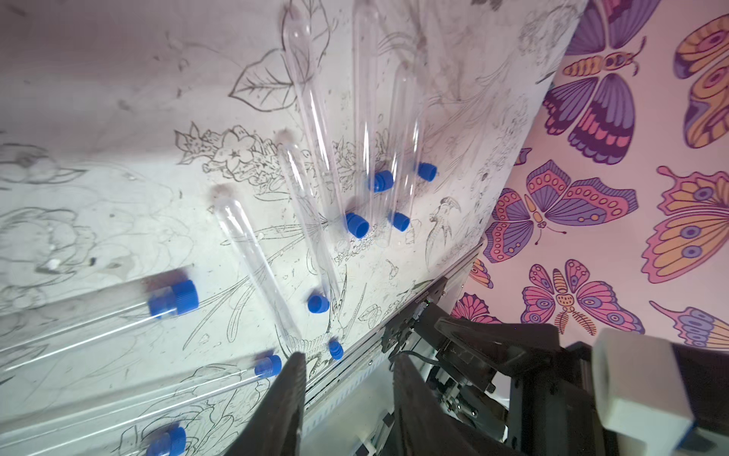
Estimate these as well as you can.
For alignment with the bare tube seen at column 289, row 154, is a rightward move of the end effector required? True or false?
False
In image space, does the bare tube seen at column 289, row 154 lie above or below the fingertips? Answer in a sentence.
In the picture, the bare tube seen at column 289, row 154 is above the fingertips.
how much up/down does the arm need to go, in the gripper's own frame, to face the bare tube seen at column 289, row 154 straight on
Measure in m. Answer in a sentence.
Move 0.053 m up.
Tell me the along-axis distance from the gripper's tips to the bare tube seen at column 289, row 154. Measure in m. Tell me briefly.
About 0.093 m, forward only.
